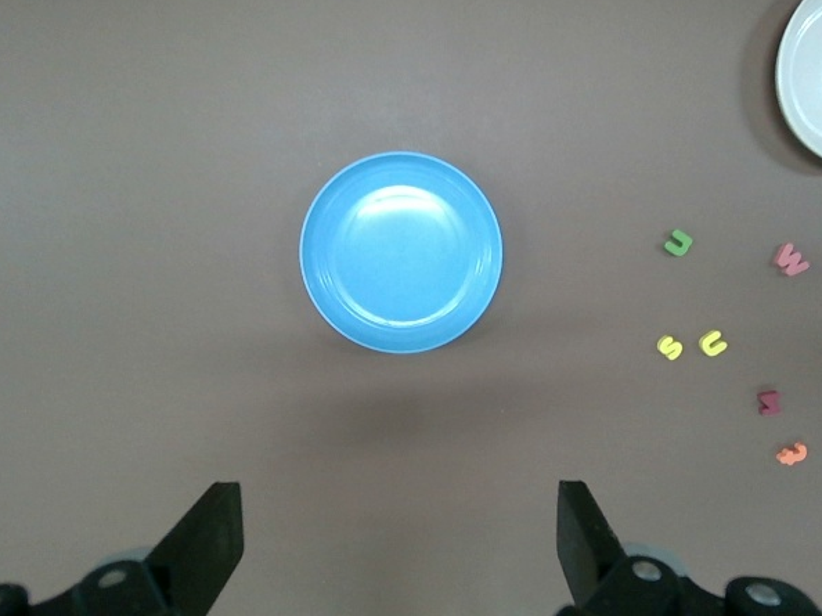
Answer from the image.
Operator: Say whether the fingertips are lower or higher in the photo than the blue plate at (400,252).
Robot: The fingertips are lower in the photo.
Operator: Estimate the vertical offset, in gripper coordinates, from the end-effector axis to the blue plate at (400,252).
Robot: Go 0.066 m up.
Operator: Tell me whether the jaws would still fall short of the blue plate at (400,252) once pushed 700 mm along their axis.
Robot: No
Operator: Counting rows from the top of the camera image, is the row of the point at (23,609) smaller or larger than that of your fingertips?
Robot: The row number is larger for the point at (23,609).
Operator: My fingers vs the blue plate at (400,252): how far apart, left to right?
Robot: I'd say 0.025 m to the left.
